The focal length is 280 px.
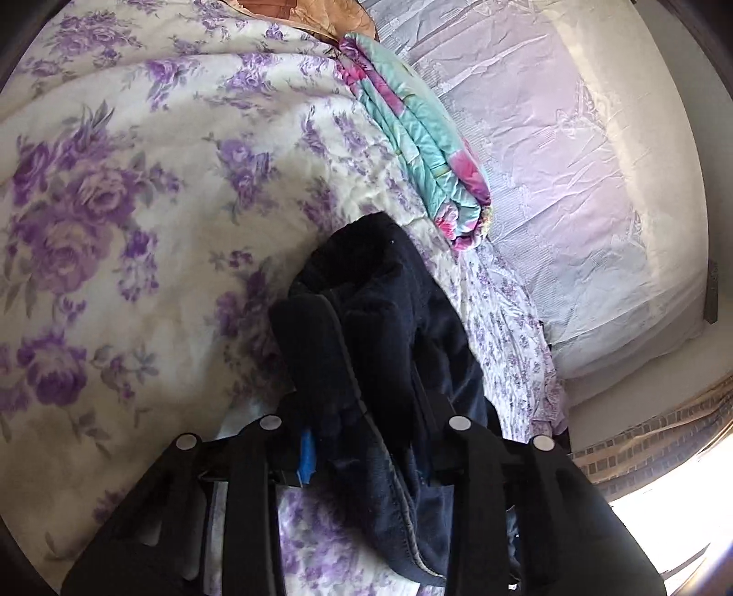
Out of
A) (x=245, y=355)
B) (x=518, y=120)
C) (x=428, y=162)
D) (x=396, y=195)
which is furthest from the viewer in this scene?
(x=518, y=120)

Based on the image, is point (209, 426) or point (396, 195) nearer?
point (209, 426)

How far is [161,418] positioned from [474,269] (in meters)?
0.752

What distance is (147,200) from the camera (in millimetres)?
71

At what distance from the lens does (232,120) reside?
121 millimetres

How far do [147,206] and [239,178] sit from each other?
0.056 meters

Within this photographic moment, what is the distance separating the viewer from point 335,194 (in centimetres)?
20.0

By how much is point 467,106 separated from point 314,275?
0.808m

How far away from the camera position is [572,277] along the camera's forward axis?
2.487ft

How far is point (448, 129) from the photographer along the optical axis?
1.293ft

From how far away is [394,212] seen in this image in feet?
0.993

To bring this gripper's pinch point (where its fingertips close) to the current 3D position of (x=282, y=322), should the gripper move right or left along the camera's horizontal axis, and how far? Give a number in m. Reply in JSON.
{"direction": "left", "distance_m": 0.028}

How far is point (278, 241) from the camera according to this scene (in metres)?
0.132

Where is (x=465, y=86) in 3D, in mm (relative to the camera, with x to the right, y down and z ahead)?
(290, -615, 595)

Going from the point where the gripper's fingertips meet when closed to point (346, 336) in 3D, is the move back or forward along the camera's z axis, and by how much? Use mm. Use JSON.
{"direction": "back", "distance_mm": 36}

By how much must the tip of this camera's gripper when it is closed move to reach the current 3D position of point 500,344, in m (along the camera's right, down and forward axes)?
(0.384, 0.087, 0.594)

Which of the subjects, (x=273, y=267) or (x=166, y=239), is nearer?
(x=166, y=239)

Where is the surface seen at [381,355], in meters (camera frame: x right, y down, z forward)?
(0.006, 0.018, 0.093)

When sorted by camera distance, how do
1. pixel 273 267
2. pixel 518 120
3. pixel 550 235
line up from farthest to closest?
pixel 550 235, pixel 518 120, pixel 273 267

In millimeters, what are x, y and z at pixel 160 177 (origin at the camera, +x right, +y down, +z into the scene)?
(-75, -46, 77)

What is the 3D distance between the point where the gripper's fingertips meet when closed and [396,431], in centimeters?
4.4

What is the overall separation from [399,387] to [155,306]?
8.4cm

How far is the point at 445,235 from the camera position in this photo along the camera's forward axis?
44.7cm

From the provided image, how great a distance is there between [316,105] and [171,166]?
174 mm

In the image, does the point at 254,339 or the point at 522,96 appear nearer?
the point at 254,339

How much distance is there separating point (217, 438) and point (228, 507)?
3.4 centimetres

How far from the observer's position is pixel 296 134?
17.4cm
